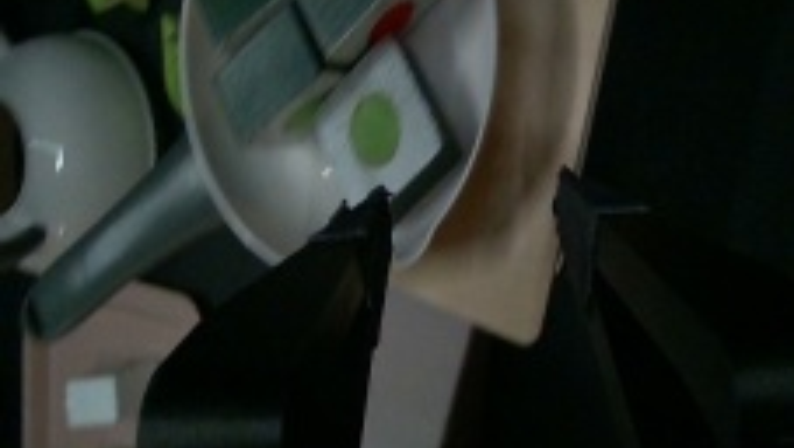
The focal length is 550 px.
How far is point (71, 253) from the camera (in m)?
0.209
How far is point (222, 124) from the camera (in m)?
0.204
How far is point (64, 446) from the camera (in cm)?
40.0
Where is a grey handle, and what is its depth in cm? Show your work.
Pixel: (173, 208)
Edge pixels: (42, 335), (200, 182)
Size in the image = √((200 - 42)² + (335 - 182)²) = 220 px
True size ≈ 7.9 cm
Depth = focal length · true size / size in the image = 550 · 7.9 / 220 = 19.8 cm
